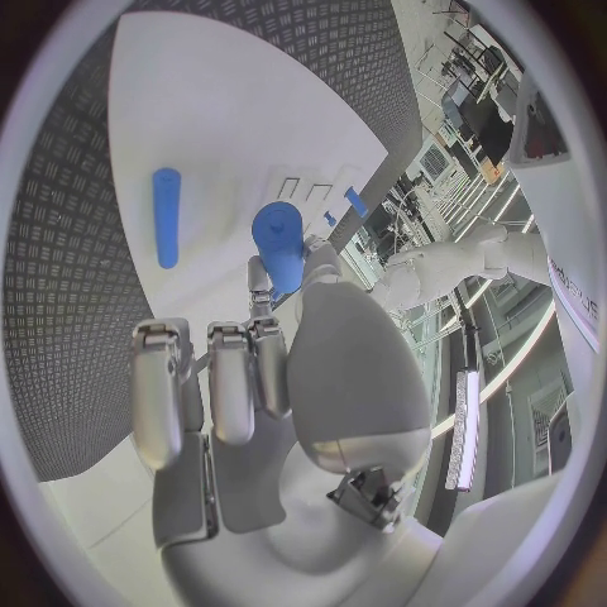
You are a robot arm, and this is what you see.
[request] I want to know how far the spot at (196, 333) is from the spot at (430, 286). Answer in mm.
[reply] 464 mm.
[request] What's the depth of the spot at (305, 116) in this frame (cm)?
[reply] 10.0 cm.
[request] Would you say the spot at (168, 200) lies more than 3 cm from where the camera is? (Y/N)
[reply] Y.
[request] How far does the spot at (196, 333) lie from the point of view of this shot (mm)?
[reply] 234 mm.
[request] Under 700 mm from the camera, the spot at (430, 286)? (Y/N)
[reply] Y.
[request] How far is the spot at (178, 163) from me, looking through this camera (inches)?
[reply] 2.6 in.
